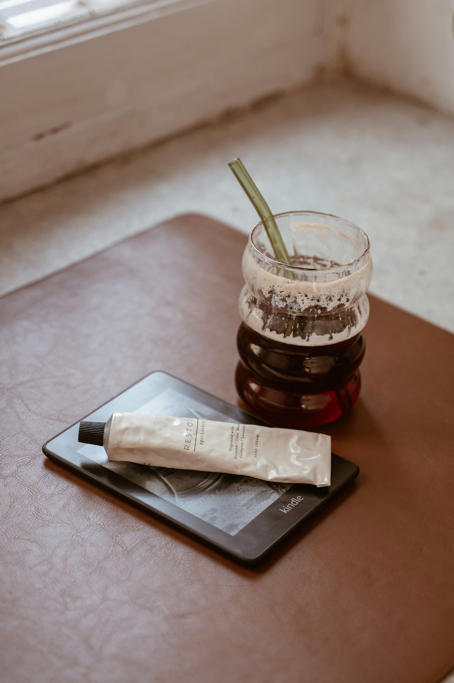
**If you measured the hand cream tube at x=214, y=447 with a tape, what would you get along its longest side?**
0.143 meters

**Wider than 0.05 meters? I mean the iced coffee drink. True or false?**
true

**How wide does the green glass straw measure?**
0.007 meters

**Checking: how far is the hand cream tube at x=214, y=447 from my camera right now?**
0.633 meters

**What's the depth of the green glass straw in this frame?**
0.646 meters

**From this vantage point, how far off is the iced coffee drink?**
0.636 meters

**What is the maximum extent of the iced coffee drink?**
0.124 meters

